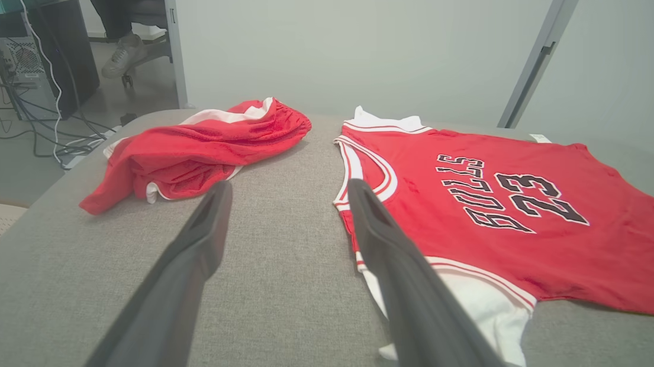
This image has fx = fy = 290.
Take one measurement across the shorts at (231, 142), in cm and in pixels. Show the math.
Real size ~ 27.1 cm
Edges: (95, 189), (306, 117)
Apparent size = sqrt((306 - 95)**2 + (189 - 117)**2) = 223 px
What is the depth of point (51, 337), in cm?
21.3
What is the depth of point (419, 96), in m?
0.847
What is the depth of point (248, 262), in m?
0.268
